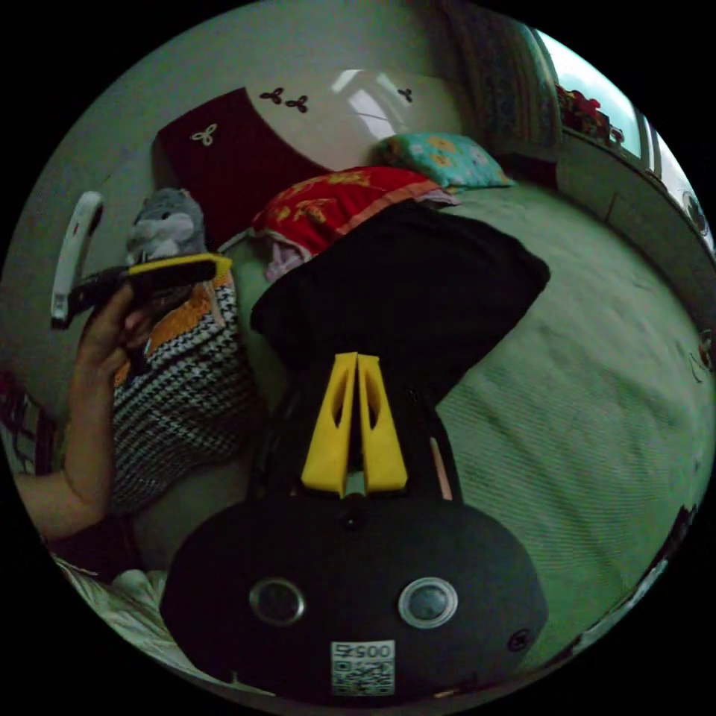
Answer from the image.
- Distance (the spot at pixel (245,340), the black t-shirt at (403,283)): 0.380 meters
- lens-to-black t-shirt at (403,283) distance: 0.283 meters
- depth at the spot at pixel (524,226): 0.464 meters
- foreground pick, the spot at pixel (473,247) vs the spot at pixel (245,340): the spot at pixel (473,247)
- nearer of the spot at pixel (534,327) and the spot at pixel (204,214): the spot at pixel (534,327)
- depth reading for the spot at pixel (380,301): 0.278 meters
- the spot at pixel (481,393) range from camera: 0.258 meters
